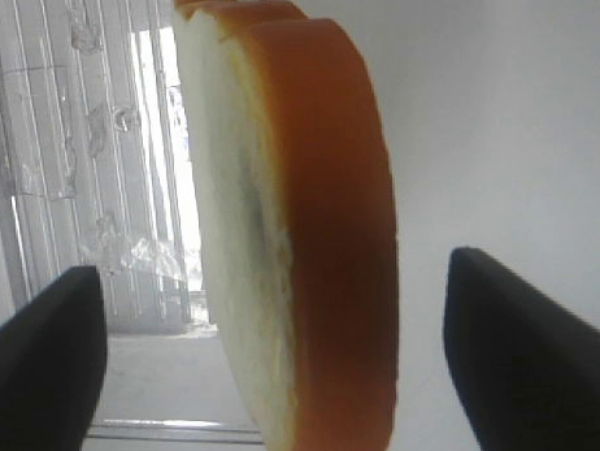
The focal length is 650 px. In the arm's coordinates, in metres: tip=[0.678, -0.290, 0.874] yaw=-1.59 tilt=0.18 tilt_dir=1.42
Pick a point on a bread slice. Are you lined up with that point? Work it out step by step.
Bread slice: pixel (288, 235)
Where the gripper would land: (264, 301)
Gap right in the image ≈ 0.005 m
Gap up in the image ≈ 0.016 m
Image right, in the arm's axes = (cos(yaw), sin(yaw)) = (cos(-1.59), sin(-1.59)) = (-0.019, -1.000)
Image up, in the arm's axes = (-sin(yaw), cos(yaw)) = (1.000, -0.019)
Move = gap right × image right + gap up × image up = 0.005 × (-0.019, -1.000) + 0.016 × (1.000, -0.019) = (0.016, -0.005) m
New position = tip + move = (0.678, -0.290) + (0.016, -0.005) = (0.694, -0.295) m
Distance to move = √(0.016² + (-0.005)²) = 0.017 m
Lined up (within 0.02 m)? 0.017 < 0.02, so yes
